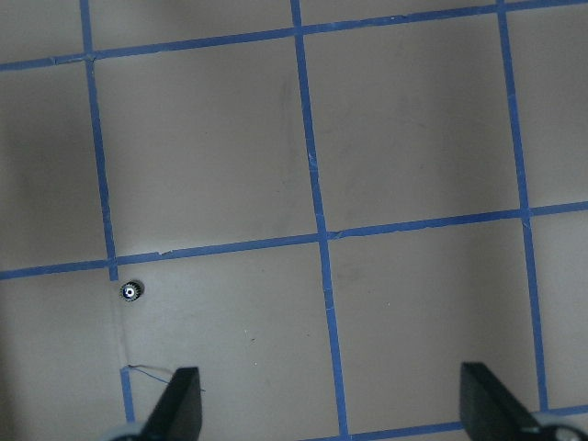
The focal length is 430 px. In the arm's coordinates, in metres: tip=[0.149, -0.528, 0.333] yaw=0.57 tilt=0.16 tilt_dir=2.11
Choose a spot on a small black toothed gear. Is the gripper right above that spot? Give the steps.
Small black toothed gear: at (131, 289)
Where the gripper would land: (306, 284)
Offset right in the image ≈ -0.201 m
Offset up in the image ≈ -0.001 m
Image right, in the arm's axes = (cos(yaw), sin(yaw)) = (cos(0.57), sin(0.57)) = (0.842, 0.540)
Image up, in the arm's axes = (-sin(yaw), cos(yaw)) = (-0.540, 0.842)
Move = offset right · image right + offset up · image up = -0.201 · (0.842, 0.540) + (-0.001) · (-0.540, 0.842) = (-0.169, -0.109) m
Target = tip + move = (0.149, -0.528) + (-0.169, -0.109) = (-0.020, -0.637) m
Distance to move = √((-0.169)² + (-0.109)²) = 0.201 m
Lined up (within 0.02 m)? 0.201 ≥ 0.02, so no
